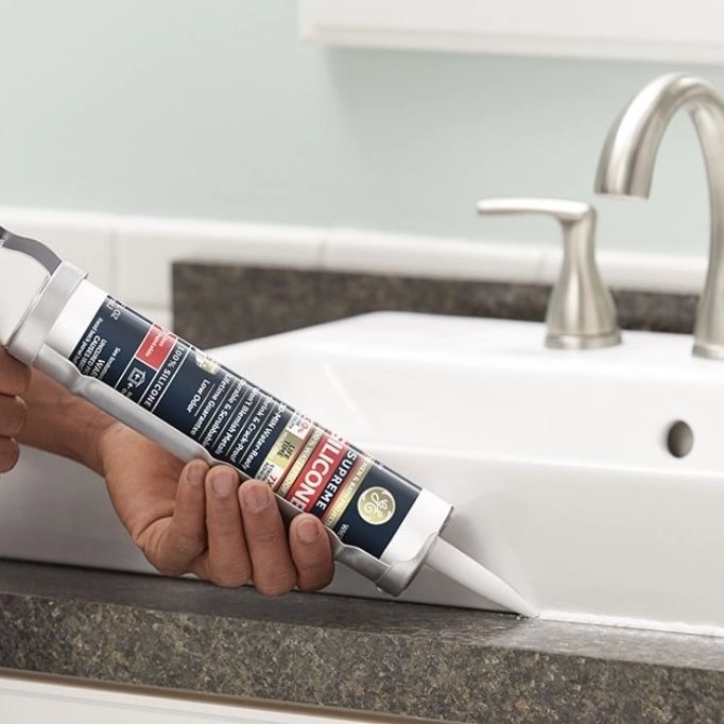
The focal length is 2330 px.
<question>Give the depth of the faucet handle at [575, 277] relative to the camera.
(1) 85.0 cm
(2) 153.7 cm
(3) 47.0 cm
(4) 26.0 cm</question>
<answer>2</answer>
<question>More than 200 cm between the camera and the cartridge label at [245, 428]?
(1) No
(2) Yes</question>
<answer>1</answer>
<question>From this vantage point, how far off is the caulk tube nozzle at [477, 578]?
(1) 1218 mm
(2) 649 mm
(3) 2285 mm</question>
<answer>1</answer>
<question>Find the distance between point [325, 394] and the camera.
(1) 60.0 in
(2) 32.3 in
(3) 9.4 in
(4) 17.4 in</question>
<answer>1</answer>
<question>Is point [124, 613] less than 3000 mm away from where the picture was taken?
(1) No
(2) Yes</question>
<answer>2</answer>
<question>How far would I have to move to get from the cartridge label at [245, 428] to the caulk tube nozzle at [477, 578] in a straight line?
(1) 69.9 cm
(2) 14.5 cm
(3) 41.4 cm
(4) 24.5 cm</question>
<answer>2</answer>
